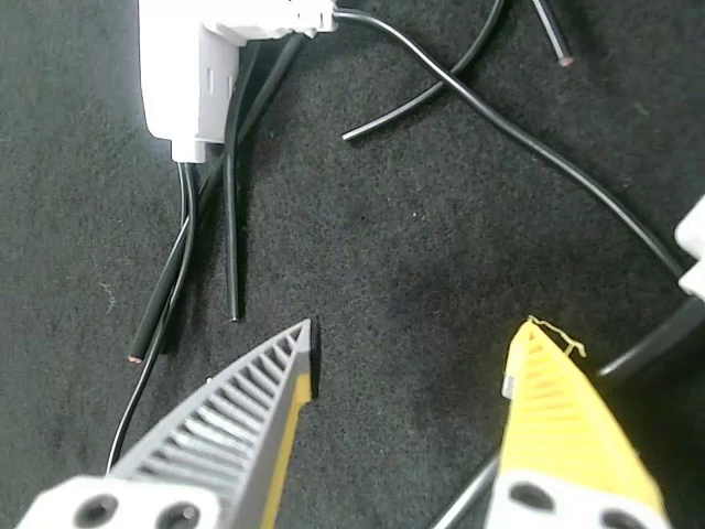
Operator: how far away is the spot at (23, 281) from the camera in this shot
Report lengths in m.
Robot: Roughly 0.229 m.
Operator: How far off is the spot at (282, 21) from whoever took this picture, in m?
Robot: Roughly 0.154 m.
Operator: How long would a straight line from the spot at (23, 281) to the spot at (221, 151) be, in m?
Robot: Roughly 0.121 m.
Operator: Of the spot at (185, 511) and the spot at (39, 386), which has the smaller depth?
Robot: The spot at (185, 511).
